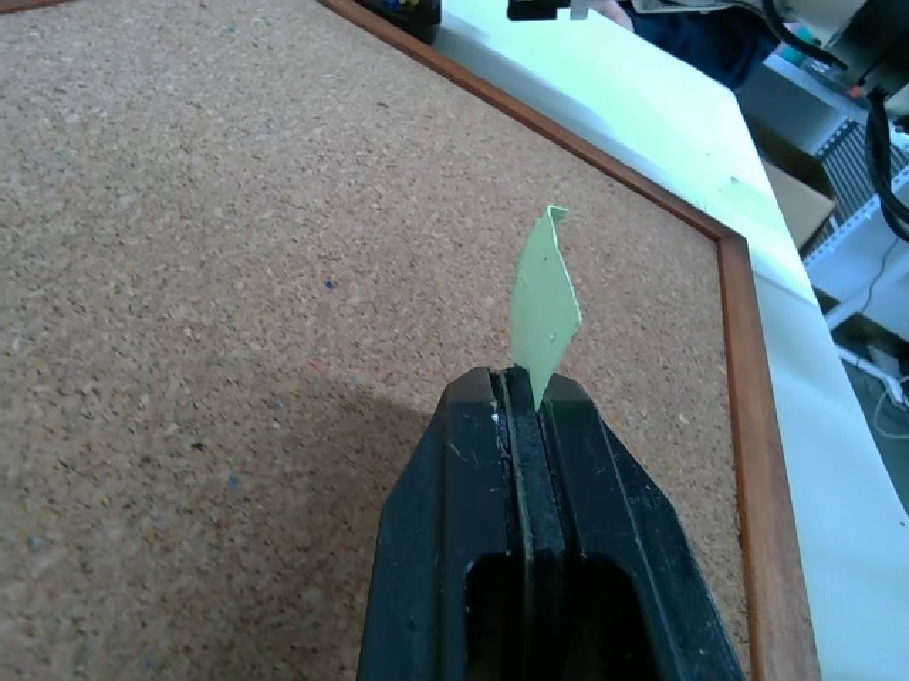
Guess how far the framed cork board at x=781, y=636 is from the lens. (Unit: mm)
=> Maybe 134 millimetres.
